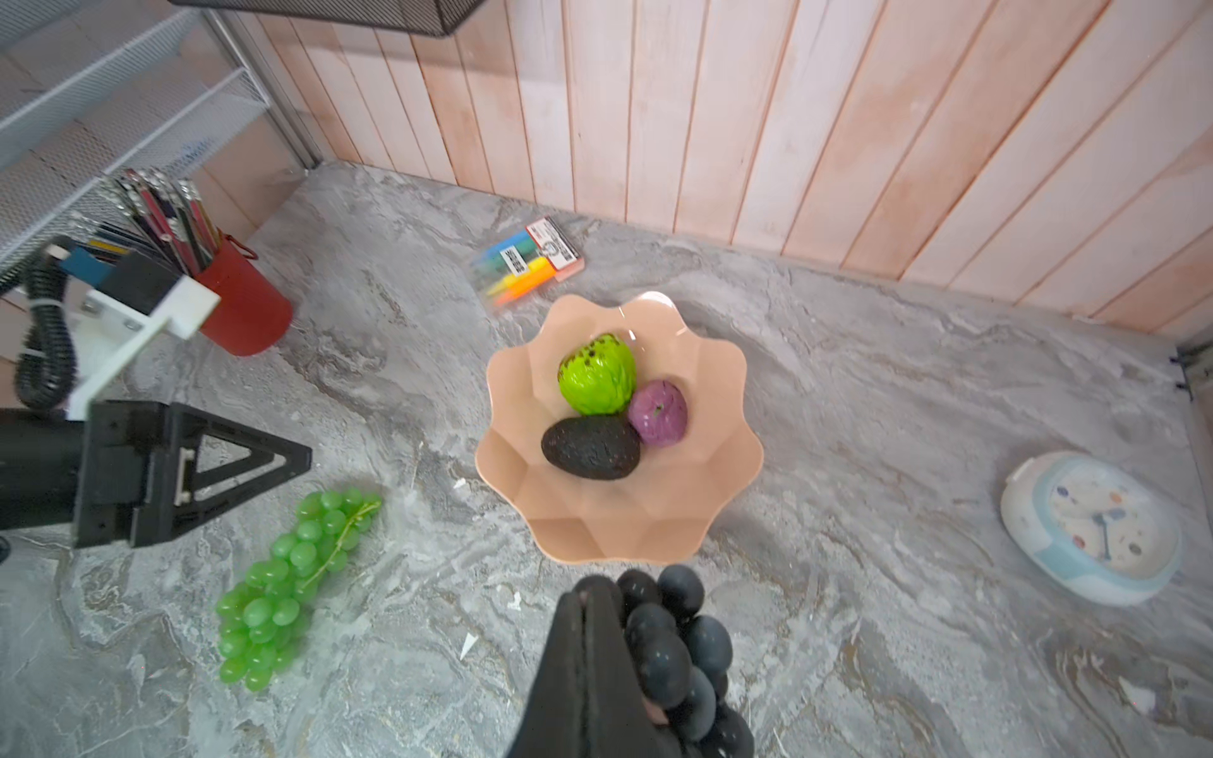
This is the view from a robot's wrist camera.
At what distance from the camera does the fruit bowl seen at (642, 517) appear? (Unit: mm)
370 mm.
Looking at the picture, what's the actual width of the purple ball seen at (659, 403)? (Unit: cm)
5.1 cm.
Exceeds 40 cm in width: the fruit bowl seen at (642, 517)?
No.
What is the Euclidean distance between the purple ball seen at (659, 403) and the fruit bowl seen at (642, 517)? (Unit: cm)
9.4 cm.
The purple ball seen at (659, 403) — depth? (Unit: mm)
378 mm.
